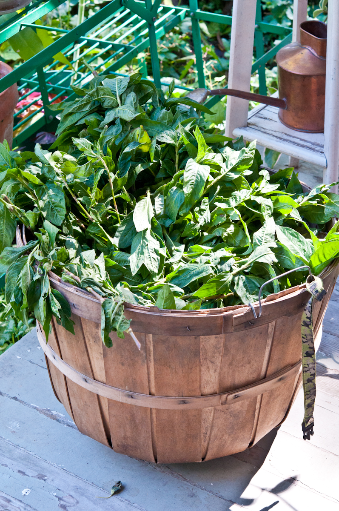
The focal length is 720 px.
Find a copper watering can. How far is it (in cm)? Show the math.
Location: (293, 81)
Edge pixels: (198, 101), (325, 55)
Apparent size = √((325 - 198)² + (101 - 55)²) = 135 px
Real size ≈ 29.3 cm
Depth = focal length · real size / apparent size = 720 · 29.3 / 135 = 156.3 cm
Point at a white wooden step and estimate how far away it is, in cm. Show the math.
Location: (282, 136)
Edge pixels: (248, 120), (326, 158)
Apparent size = √((326 - 248)² + (158 - 120)²) = 87 px
Real size ≈ 19.2 cm
Depth = focal length · real size / apparent size = 720 · 19.2 / 87 = 158.9 cm
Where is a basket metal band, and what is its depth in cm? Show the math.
Location: (165, 399)
Edge pixels: (45, 354), (298, 374)
Apparent size = √((298 - 45)² + (374 - 354)²) = 254 px
Real size ≈ 40.5 cm
Depth = focal length · real size / apparent size = 720 · 40.5 / 254 = 114.8 cm
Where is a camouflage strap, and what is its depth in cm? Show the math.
Location: (309, 355)
Edge pixels: (307, 438), (313, 276)
Apparent size = √((313 - 307)² + (438 - 276)²) = 162 px
Real size ≈ 24.9 cm
Depth = focal length · real size / apparent size = 720 · 24.9 / 162 = 110.7 cm
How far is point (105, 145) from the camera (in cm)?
120.4
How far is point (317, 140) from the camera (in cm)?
158.7
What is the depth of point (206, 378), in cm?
111.8
